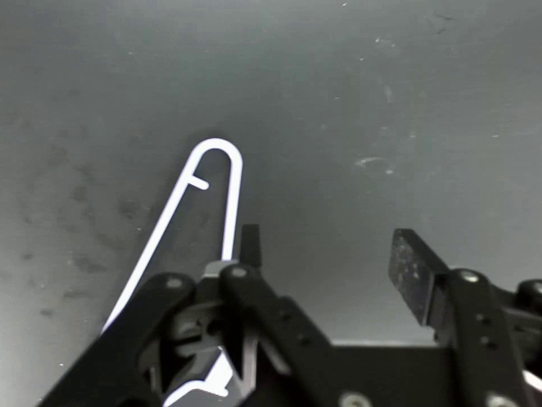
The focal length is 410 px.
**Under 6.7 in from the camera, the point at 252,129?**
no

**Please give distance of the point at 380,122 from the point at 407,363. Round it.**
10 in

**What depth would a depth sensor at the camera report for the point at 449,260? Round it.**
15 in

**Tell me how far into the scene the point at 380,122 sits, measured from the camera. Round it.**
13 in

